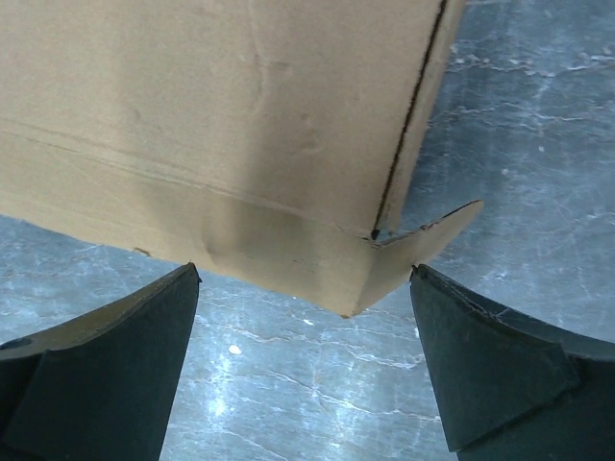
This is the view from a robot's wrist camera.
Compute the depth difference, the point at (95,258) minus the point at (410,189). 59 millimetres, approximately.
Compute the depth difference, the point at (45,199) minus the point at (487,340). 64 millimetres, approximately.
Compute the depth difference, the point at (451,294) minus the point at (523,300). -70 millimetres, approximately.
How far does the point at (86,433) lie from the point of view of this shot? It's roughly 75 millimetres from the lens.
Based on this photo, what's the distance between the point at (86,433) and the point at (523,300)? Approximately 182 millimetres.
